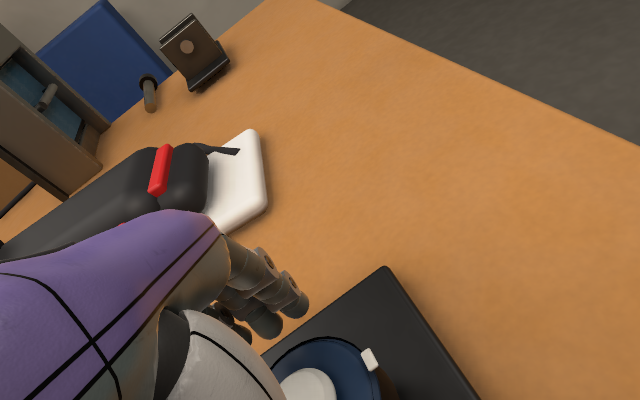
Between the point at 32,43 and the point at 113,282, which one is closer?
the point at 113,282

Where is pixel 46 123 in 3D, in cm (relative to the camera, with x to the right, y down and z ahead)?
(-45.5, -12.7, 72.9)

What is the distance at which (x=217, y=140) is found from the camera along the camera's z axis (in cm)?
60.2

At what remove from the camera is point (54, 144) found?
29.47 inches

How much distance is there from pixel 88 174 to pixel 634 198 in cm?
81.1

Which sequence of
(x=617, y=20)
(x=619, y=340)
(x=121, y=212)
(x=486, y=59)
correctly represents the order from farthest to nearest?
(x=486, y=59)
(x=617, y=20)
(x=121, y=212)
(x=619, y=340)

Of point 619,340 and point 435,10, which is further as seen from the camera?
point 435,10

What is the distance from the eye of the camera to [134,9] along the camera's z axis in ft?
7.891

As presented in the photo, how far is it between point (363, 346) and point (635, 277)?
0.143 meters

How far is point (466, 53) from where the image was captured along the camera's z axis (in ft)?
5.608

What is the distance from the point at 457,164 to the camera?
0.330 metres

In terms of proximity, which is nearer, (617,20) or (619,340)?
(619,340)

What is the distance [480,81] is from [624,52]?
48.09 inches

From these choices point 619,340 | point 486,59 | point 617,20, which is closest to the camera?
point 619,340

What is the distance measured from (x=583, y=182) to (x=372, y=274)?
0.139 metres

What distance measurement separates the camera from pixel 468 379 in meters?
0.227

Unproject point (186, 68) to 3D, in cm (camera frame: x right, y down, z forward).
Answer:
(-23.6, -23.2, 77.3)

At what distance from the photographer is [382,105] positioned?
0.437m

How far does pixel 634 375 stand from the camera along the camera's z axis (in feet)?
0.628

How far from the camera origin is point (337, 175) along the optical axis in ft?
1.320

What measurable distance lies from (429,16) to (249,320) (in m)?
2.146

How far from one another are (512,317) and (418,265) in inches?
2.73

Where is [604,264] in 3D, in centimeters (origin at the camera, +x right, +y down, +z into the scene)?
(14.8, 3.4, 22.8)
